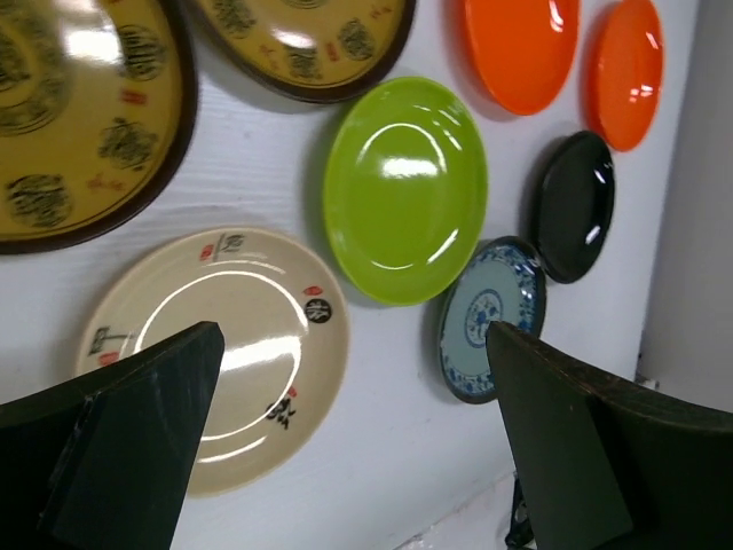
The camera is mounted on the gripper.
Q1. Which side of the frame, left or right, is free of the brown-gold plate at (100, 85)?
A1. right

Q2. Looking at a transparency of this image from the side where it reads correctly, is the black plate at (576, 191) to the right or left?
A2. right

